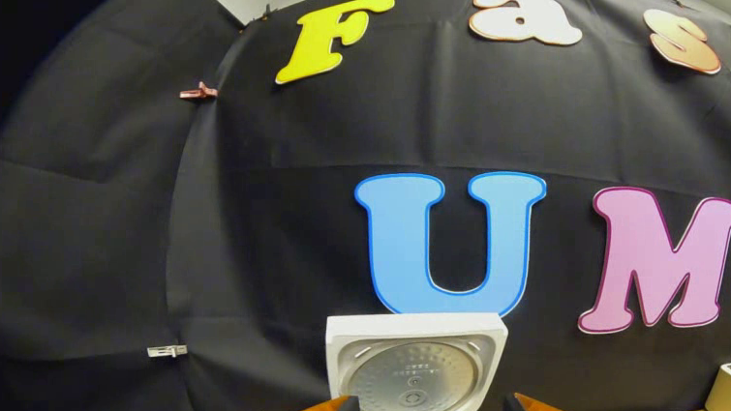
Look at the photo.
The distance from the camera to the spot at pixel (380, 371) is 350 mm.
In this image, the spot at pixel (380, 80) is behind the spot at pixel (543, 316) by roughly 155 mm.
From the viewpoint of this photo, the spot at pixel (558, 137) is 451 mm away.
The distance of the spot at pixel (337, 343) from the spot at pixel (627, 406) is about 682 mm.
